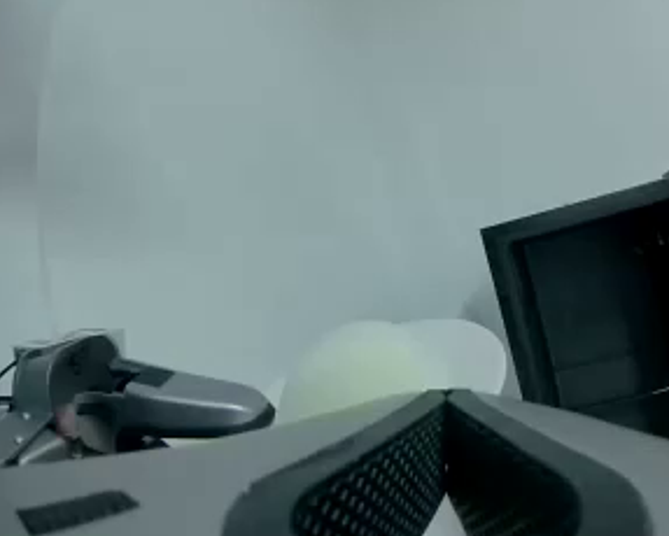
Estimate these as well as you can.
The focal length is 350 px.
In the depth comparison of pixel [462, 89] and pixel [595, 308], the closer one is pixel [595, 308].
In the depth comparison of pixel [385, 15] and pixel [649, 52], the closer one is pixel [649, 52].
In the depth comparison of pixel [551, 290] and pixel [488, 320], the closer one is pixel [551, 290].
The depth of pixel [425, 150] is 104.7 cm.
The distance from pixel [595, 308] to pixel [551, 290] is 11.7 cm.
